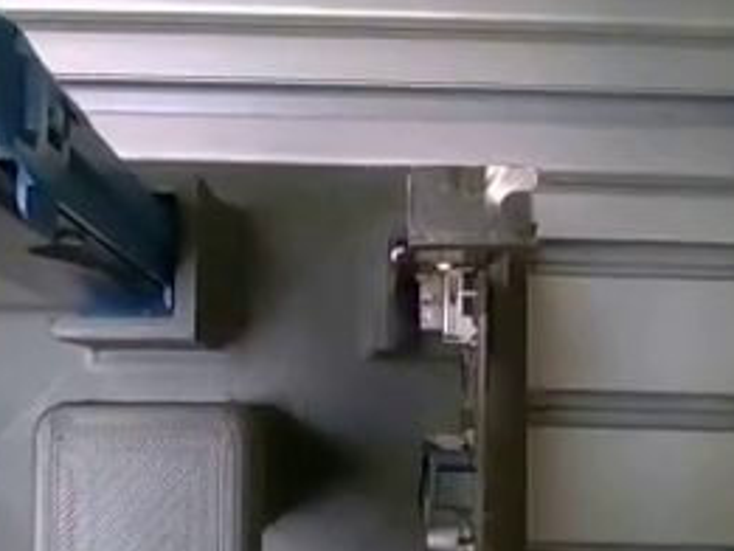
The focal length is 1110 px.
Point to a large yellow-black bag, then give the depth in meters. large yellow-black bag not found
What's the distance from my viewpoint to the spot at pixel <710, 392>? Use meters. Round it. 0.29
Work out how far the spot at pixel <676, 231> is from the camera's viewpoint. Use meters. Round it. 0.29
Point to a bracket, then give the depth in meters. <471, 243>, 0.16 m
